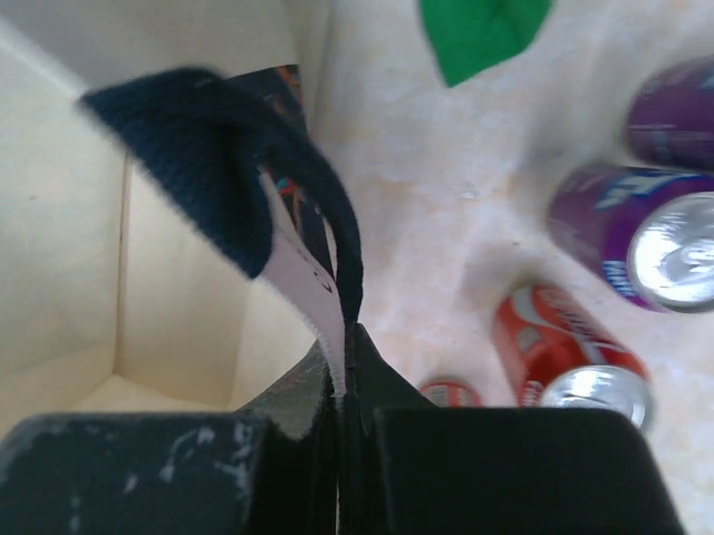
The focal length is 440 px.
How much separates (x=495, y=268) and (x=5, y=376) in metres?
0.341

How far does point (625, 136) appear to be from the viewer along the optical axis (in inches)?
10.83

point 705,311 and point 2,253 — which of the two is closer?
point 705,311

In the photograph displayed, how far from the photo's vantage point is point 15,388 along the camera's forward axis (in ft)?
0.965

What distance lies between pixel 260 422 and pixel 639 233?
20.2cm

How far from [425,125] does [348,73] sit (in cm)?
6.2

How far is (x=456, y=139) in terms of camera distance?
0.293 m

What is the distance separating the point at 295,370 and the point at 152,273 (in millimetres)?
282

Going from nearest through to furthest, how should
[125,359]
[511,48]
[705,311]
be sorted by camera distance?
[705,311] < [511,48] < [125,359]

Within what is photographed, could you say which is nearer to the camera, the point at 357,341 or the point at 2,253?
the point at 357,341

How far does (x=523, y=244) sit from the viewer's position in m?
0.305

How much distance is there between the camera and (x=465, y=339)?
0.329 meters

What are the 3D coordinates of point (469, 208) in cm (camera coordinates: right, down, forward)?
(7.8, -4.3, 30.4)

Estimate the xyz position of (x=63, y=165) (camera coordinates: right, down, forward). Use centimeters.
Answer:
(-20.0, -7.2, 29.3)

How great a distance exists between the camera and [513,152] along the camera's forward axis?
0.951 ft

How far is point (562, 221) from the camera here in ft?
0.859

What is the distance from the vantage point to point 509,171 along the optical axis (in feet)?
0.962
